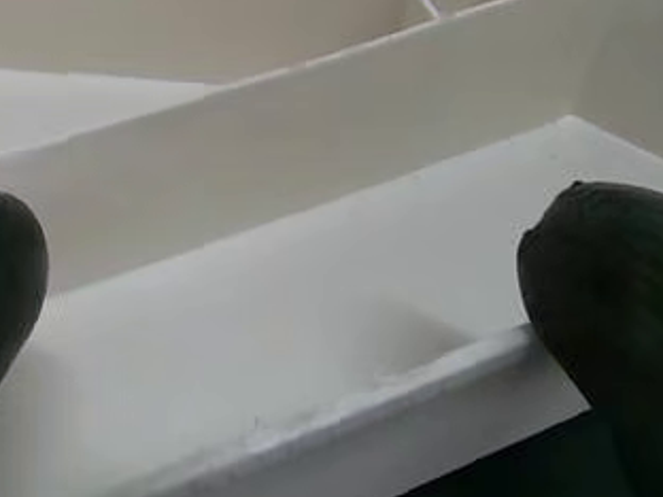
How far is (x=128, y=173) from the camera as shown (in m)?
0.125

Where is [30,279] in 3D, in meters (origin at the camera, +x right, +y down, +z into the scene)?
(-0.032, 0.004, 0.090)

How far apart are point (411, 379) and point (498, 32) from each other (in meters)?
0.074

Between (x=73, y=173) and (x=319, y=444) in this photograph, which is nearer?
(x=319, y=444)

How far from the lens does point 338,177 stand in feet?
0.475

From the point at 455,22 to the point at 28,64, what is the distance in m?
0.087

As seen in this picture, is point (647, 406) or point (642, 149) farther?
point (642, 149)

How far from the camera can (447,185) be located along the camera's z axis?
0.153 meters

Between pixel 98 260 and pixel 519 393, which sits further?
pixel 98 260

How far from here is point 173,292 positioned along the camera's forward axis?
133mm

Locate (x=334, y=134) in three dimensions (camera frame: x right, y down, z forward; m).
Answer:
(0.000, -0.018, 0.139)

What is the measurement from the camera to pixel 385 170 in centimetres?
15.0

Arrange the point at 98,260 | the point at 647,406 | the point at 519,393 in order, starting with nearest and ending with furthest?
the point at 647,406 → the point at 519,393 → the point at 98,260

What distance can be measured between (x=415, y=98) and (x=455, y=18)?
14 millimetres

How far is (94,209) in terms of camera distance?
12.6 centimetres

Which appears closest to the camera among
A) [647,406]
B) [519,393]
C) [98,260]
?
[647,406]

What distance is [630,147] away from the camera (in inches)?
6.54

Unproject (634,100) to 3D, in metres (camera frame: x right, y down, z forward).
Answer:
(0.055, -0.027, 0.164)

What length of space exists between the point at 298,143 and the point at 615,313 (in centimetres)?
6.4

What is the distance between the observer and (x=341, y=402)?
88 mm

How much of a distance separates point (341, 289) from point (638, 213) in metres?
0.059

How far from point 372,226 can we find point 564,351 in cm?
5.5

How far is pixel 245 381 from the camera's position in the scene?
4.88 inches
